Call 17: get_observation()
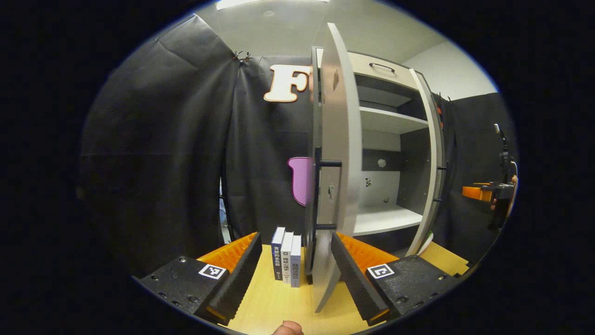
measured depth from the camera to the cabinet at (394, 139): 65.0 centimeters
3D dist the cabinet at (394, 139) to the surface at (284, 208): 72.6 centimeters
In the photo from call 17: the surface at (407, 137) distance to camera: 58.1 centimeters
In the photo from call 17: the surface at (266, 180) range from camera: 74.0 centimeters
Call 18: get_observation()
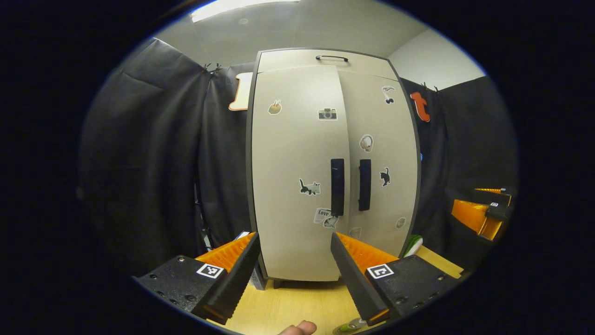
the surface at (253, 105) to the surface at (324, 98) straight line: 19.8 centimeters
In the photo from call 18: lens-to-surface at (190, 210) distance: 58.3 centimeters
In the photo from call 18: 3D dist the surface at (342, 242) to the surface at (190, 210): 75.8 centimeters
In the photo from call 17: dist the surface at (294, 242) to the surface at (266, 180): 37.4 centimeters
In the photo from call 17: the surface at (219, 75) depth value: 51.6 centimeters
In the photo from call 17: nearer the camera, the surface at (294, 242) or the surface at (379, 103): the surface at (294, 242)
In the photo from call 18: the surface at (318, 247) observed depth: 32.7 centimeters
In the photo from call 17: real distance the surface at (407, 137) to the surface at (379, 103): 24.9 centimeters
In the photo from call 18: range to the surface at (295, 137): 32.6 centimeters
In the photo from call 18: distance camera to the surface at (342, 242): 12.0 centimeters
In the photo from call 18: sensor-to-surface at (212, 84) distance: 69.3 centimeters
